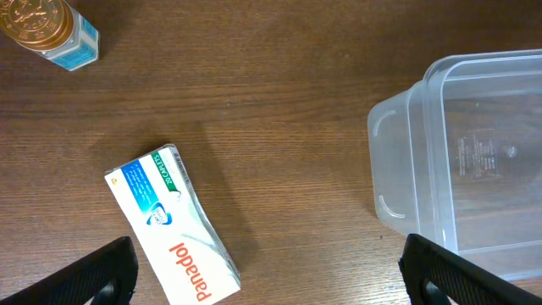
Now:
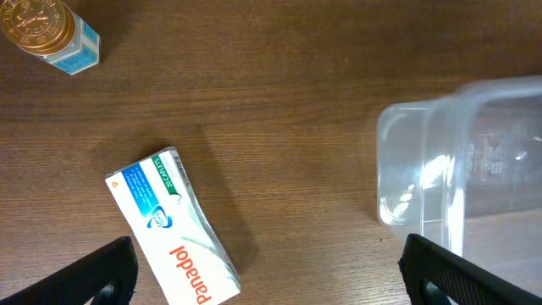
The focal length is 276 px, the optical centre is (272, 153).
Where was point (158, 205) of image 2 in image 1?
[158, 202]
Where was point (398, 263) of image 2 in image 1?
[398, 262]
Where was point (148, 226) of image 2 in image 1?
[148, 223]
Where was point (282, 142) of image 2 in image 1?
[282, 139]
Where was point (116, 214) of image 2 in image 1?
[116, 211]
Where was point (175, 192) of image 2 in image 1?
[175, 189]
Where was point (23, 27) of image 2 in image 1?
[21, 22]
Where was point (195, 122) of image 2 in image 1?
[195, 119]
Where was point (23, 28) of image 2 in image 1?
[21, 23]
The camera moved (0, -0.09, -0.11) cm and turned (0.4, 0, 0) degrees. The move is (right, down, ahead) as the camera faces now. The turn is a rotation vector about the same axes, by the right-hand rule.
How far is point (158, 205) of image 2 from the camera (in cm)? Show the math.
Match in image 1: (158, 202)
Lens distortion: small
With the camera's turn undone = (158, 202) rotated by (-0.4, 0, 0) degrees = (158, 204)
Parallax in y = 204 - 205 = -1 px, too small to triangulate
Estimated depth ≈ 19.2 cm
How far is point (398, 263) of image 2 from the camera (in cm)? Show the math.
Match in image 1: (398, 262)
Lens distortion: small
With the camera's turn undone = (398, 262) rotated by (-0.4, 0, 0) degrees = (398, 264)
Parallax in y = 264 - 263 = 1 px, too small to triangulate
Estimated depth ≈ 25.3 cm
